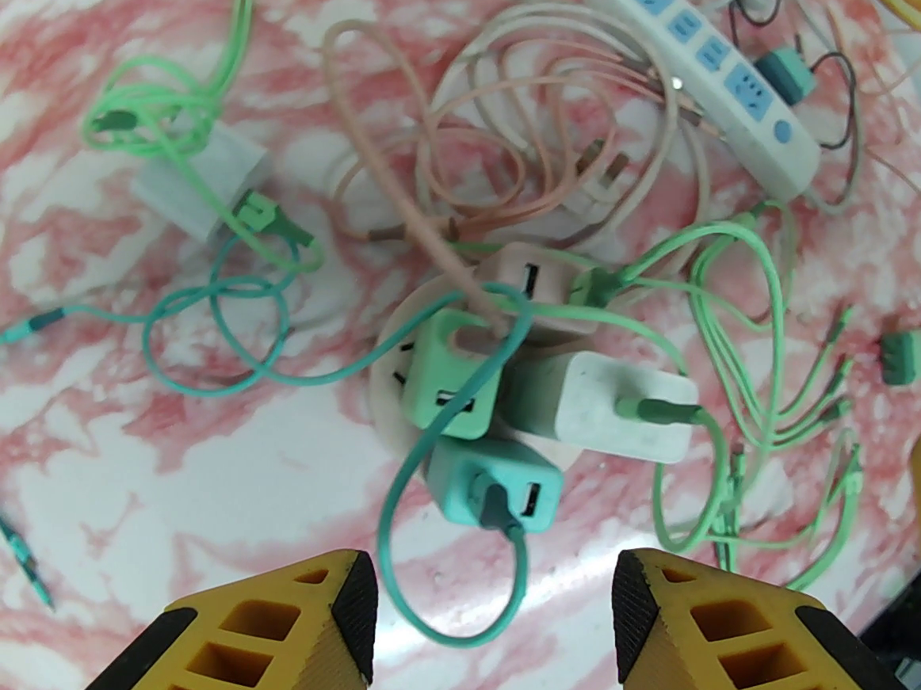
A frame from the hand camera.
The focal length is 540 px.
Keeping the white power strip @ (x=705, y=59) where it is, which way must the grey adapter @ (x=180, y=192) be moved to reach it, right or left? Answer in JSON.
=> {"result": "right"}
Does a forward move of 30 centimetres leave the gripper's fingertips short of the grey adapter @ (x=180, y=192)? Answer in JSON.
=> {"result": false}
vertically in the picture, does the grey adapter @ (x=180, y=192) go down or up to reach the white power strip @ (x=705, y=59)? Answer in JSON.
=> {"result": "up"}
